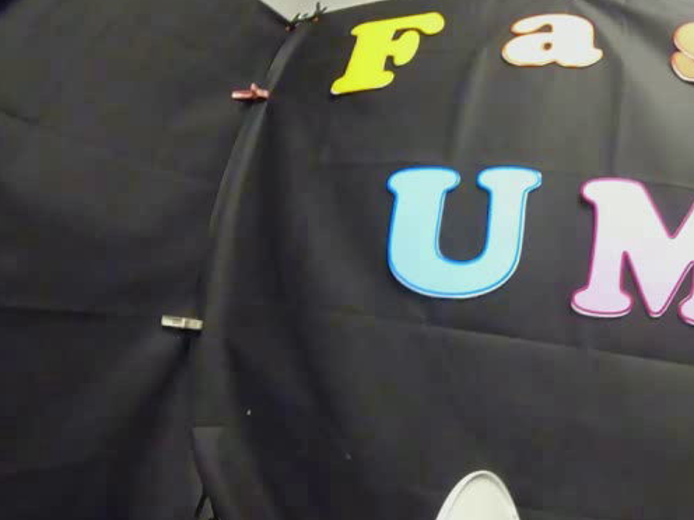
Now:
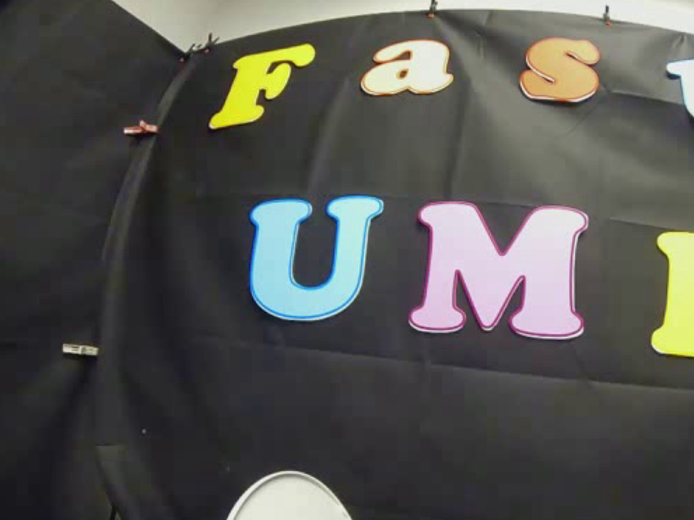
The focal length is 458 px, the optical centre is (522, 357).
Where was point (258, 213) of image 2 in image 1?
[396, 180]
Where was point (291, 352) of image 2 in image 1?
[435, 332]
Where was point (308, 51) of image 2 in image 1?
[437, 19]
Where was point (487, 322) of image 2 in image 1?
[655, 308]
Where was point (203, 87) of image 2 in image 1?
[318, 54]
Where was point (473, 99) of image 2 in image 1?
[627, 77]
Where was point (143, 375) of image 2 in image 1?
[254, 352]
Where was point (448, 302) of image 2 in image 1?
[615, 285]
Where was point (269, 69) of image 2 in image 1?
[394, 36]
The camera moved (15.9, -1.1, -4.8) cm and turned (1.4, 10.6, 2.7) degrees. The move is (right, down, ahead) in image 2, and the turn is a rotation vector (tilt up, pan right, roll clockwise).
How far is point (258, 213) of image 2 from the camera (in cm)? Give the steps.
Match in image 1: (396, 180)
Lens distortion: too large to triangulate
Estimated depth ≈ 88.3 cm
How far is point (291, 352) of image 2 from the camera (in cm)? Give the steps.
Match in image 1: (435, 332)
Lens distortion: too large to triangulate
Estimated depth ≈ 88.3 cm
